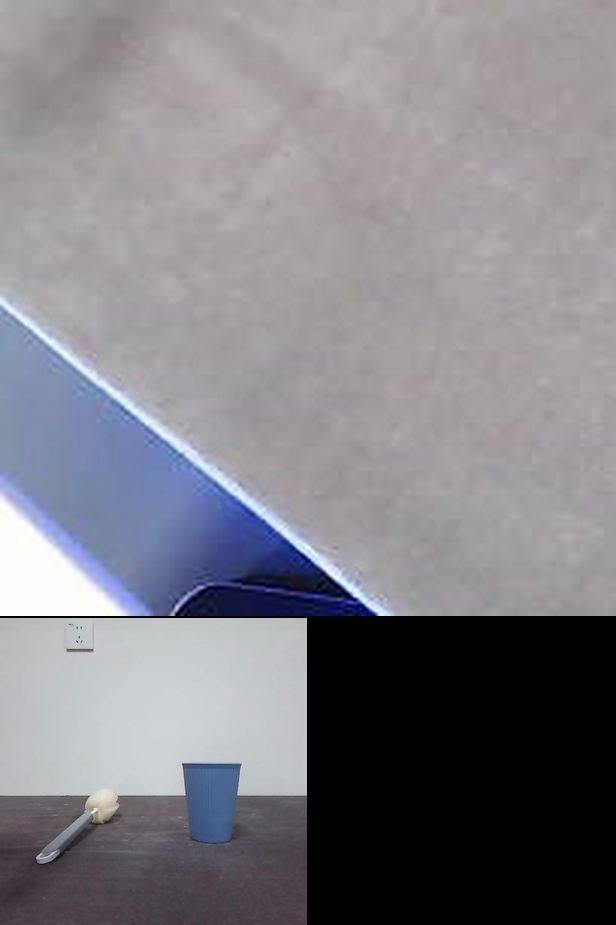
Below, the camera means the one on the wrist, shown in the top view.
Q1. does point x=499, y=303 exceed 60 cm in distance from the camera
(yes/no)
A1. No

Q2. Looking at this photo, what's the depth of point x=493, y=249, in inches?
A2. 14.6 in

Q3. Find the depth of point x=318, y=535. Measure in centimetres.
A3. 36.4 cm

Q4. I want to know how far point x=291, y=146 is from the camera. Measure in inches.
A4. 15.8 in

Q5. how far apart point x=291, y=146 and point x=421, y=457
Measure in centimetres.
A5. 10.2 cm

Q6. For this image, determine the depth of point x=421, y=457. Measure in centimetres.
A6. 36.1 cm

